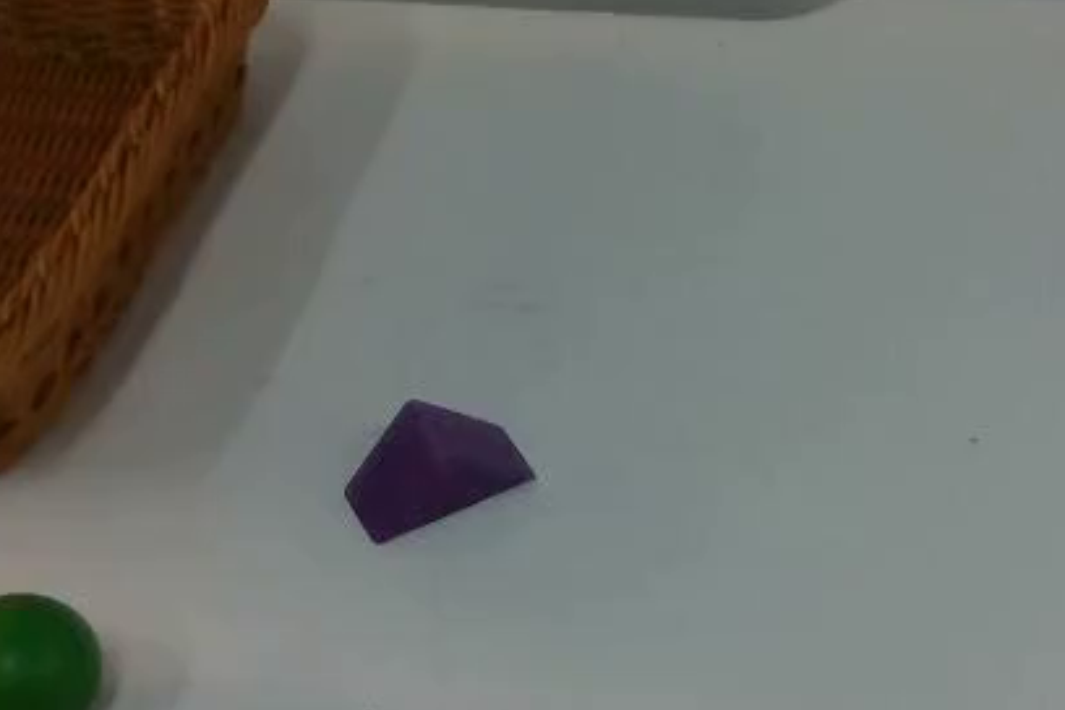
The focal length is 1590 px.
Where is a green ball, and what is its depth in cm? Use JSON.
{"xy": [22, 664], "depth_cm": 44.7}
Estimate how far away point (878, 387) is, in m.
0.567
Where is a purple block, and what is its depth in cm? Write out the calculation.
Location: (439, 465)
Endpoints: (344, 495), (500, 428)
Span in pixels = √((500 − 344)² + (495 − 428)²) = 170 px
Physical span ≈ 5.7 cm
Distance from the camera = focal length × physical span / span in pixels = 1590 × 5.7 / 170 = 53.3 cm
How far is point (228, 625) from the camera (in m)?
0.499
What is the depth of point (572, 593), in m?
0.506
